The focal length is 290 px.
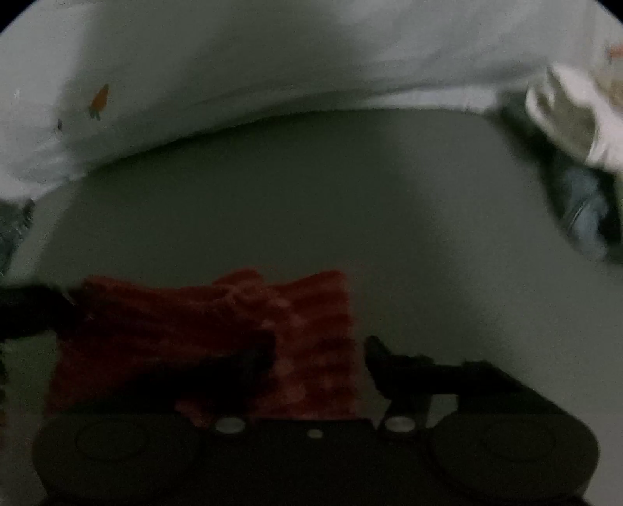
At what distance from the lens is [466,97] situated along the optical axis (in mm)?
342

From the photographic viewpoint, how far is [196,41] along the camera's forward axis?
0.264 metres

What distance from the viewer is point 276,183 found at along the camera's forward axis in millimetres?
314

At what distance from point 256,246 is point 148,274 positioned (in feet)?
0.397

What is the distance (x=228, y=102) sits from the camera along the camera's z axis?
13.63 inches

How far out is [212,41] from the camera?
0.268 metres

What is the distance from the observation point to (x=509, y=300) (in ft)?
0.648

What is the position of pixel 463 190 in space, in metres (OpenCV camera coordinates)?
(0.155, -0.085, 0.274)

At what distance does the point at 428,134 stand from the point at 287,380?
347mm

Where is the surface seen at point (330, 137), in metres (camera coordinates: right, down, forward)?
(0.017, -0.176, 0.357)

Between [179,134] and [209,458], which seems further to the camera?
[179,134]

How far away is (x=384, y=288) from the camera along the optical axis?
22.1 centimetres

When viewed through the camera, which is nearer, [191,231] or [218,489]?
[218,489]

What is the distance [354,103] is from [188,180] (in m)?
0.259

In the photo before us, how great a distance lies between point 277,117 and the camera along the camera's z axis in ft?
1.337

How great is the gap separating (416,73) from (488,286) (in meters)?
0.304

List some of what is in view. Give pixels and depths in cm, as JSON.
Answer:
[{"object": "red knitted garment", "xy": [203, 331], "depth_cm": 17.5}]

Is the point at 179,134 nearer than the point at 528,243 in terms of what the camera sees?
No
